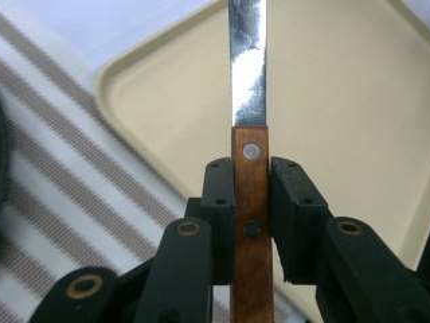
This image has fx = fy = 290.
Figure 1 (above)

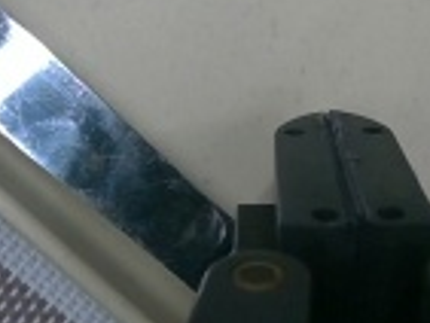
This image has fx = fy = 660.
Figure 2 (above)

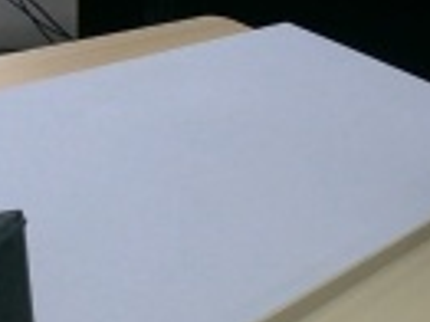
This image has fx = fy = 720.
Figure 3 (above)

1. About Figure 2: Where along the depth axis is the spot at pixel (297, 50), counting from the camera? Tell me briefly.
I'd estimate 12.4 cm.
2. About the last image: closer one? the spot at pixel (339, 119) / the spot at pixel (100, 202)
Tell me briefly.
The spot at pixel (100, 202) sits closer.
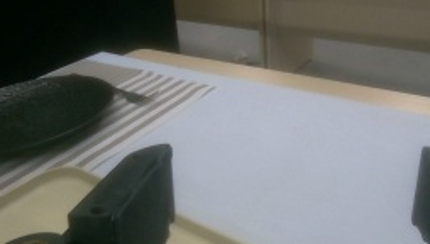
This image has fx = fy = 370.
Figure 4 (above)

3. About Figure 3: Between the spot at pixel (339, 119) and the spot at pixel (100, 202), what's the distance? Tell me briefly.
Approximately 23.1 cm.
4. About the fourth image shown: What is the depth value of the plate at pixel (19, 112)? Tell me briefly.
52.9 cm or so.
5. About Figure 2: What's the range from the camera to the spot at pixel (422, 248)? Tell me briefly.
About 7.4 cm.
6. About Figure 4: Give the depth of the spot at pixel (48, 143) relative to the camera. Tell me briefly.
Around 47.6 cm.
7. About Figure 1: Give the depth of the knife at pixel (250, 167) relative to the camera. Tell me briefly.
Maybe 9.6 cm.
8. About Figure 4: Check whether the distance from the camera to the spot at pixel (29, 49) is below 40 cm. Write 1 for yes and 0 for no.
0
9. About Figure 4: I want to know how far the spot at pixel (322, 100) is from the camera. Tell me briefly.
50.1 cm, roughly.
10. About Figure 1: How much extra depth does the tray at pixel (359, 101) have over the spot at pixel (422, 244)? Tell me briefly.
Roughly 5.8 cm farther from the camera.
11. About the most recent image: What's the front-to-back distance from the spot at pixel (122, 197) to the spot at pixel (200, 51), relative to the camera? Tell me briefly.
Just about 189.4 cm.
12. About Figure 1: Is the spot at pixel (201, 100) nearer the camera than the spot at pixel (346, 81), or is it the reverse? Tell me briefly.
The spot at pixel (201, 100) is closer.
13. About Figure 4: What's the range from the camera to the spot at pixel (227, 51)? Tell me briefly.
The depth is 188.6 cm.
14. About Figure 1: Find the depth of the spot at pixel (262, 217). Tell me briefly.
9.4 cm.
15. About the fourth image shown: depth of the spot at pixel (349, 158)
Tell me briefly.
38.3 cm, roughly.
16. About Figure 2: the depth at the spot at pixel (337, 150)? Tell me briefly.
9.1 cm, roughly.
